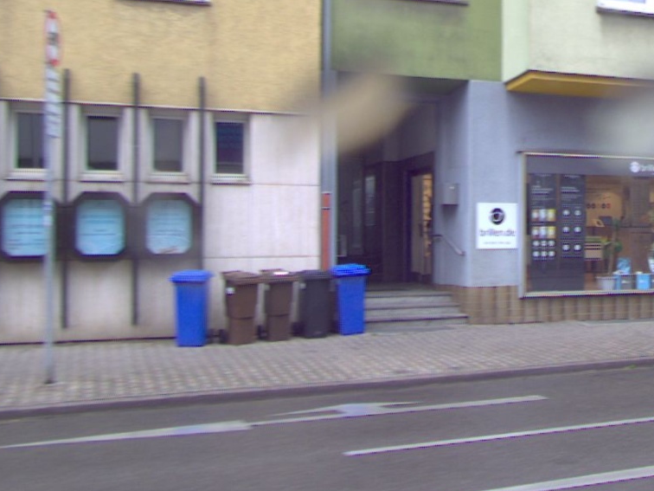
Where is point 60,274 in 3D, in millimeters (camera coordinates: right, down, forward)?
(-3400, 346, 12080)

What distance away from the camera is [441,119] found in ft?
46.5

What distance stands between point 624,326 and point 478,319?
7.43 ft

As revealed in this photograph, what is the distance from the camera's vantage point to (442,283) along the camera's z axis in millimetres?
14105

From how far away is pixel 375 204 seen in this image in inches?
713

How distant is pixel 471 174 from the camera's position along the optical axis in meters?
13.5

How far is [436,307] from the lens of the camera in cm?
1336

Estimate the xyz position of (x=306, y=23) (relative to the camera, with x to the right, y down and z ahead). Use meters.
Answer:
(-0.27, -3.15, 12.75)

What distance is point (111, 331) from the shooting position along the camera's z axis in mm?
12417

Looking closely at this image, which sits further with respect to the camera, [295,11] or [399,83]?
[399,83]

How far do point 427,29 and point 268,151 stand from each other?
3.12 meters

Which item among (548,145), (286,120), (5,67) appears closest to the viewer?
(5,67)

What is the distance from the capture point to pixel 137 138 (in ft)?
40.7

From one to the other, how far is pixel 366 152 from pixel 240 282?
7.52m

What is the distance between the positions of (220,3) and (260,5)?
1.85 ft

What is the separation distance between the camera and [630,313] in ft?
44.4

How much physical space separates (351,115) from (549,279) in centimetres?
684

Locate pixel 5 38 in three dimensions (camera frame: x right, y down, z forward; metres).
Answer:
(-4.09, -2.61, 12.02)

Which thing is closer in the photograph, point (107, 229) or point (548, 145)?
point (107, 229)

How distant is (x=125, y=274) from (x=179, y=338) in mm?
1221

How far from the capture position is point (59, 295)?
1209cm

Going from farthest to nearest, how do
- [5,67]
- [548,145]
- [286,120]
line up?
1. [548,145]
2. [286,120]
3. [5,67]

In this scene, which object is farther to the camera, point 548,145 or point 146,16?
point 548,145
